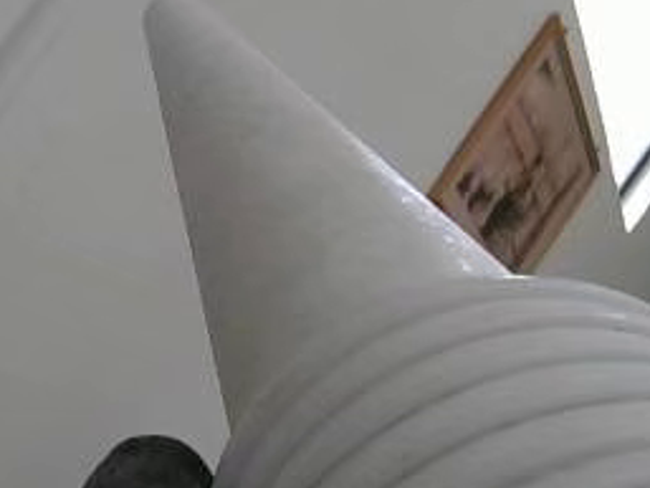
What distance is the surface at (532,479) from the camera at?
About 5.9 centimeters.
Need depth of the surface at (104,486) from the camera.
About 7.4 centimeters.
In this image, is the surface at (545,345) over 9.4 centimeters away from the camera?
Nope.
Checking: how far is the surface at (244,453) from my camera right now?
About 7.4 centimeters.
